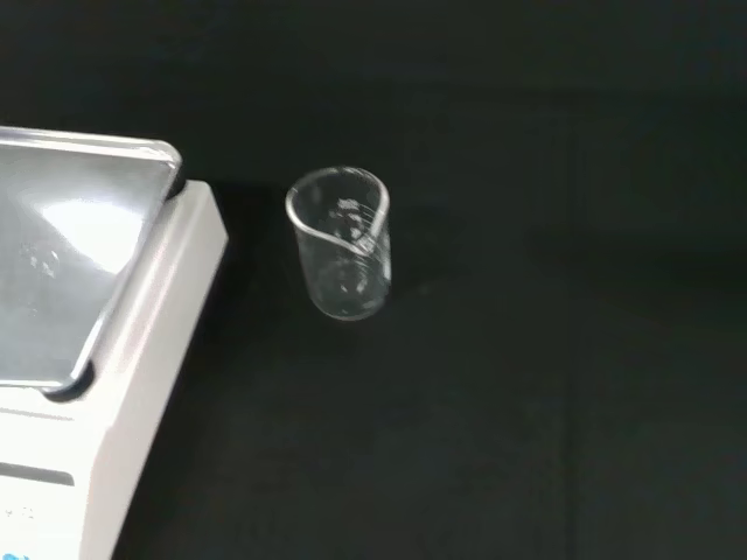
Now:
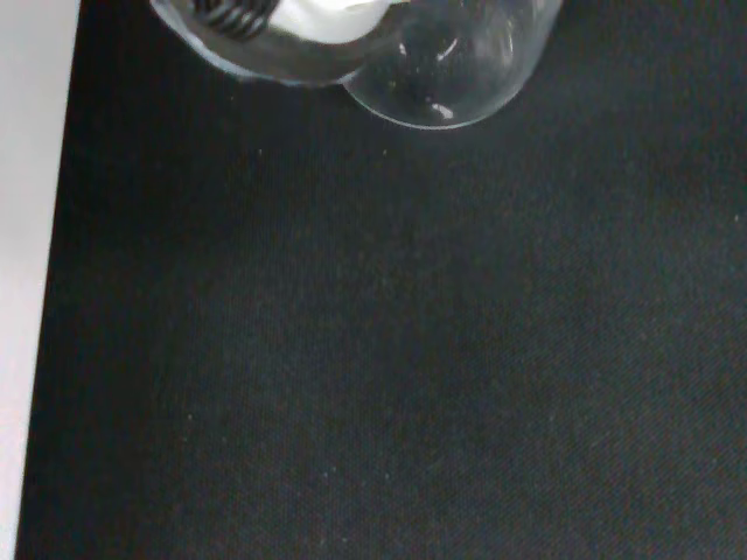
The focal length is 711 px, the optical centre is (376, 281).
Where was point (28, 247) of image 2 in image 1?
[169, 370]
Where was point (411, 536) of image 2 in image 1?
[271, 493]
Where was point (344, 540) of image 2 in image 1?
[247, 489]
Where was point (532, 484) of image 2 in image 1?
[319, 484]
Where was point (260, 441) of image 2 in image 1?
[229, 451]
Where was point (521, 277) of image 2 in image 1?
[341, 410]
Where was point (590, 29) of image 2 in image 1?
[402, 318]
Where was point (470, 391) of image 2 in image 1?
[308, 448]
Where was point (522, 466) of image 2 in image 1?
[318, 477]
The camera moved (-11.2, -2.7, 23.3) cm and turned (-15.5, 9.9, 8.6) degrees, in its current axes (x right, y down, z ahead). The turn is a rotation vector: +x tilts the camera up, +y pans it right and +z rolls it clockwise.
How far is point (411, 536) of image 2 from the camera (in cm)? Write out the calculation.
Same point in image 1: (271, 493)
Lens distortion: small
Without the rotation = (271, 493) rotated by (15.5, -9.9, -8.6) degrees = (167, 321)
Shift in x = 167 - 411 = -244 px
Pixels from centre = 167 - 376 = -209 px
Depth = (focal length * move right - pixels from centre * move ahead) / shift = (711 * (-11.2) - (-209) * 23.3) / (-244) = (-7963.2 - (-4869.7)) / (-244) = -3093.5 / (-244) = 12.7 cm
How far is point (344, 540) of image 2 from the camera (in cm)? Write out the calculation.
Same point in image 1: (247, 489)
Lens distortion: small
Without the rotation = (247, 489) rotated by (15.5, -9.9, -8.6) degrees = (142, 322)
Shift in y = 322 - 540 = -218 px
Pixels from centre = 322 - 281 = 41 px
Depth = (focal length * move down - pixels from centre * move ahead) / shift = (711 * (-2.7) - 41 * 23.3) / (-218) = (-1919.7 - 955.3) / (-218) = -2875 / (-218) = 13.2 cm
